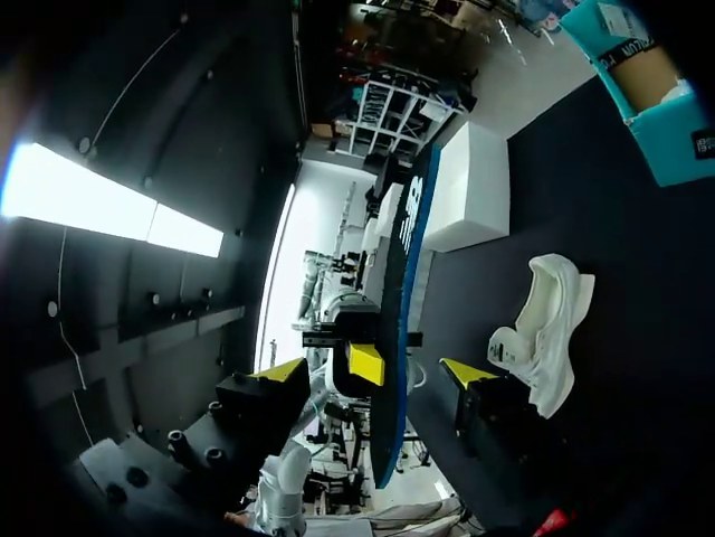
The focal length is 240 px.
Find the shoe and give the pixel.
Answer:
(542, 324)

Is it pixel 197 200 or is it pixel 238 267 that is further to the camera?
pixel 238 267

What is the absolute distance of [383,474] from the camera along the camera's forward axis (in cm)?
11.4

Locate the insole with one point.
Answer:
(401, 281)

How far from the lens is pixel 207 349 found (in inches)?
140.91

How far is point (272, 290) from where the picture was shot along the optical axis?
15.308 ft

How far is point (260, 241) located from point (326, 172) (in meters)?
2.091

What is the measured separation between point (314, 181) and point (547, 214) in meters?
5.136

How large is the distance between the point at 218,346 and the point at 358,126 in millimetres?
5259

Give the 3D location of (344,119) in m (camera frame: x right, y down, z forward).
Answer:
(-0.516, -2.704, 3.399)

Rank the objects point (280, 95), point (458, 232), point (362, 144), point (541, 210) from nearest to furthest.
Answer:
point (541, 210), point (458, 232), point (280, 95), point (362, 144)

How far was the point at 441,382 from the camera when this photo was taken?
66.8 centimetres

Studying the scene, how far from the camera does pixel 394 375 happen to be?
5.24 inches

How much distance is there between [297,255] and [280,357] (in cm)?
223.9

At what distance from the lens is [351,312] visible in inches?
10.65

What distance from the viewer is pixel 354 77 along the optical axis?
91.66 inches

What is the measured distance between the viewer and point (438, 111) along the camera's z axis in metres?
2.767

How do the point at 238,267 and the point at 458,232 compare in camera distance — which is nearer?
the point at 458,232

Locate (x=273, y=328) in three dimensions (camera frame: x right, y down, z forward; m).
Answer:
(-2.176, 1.135, 4.630)
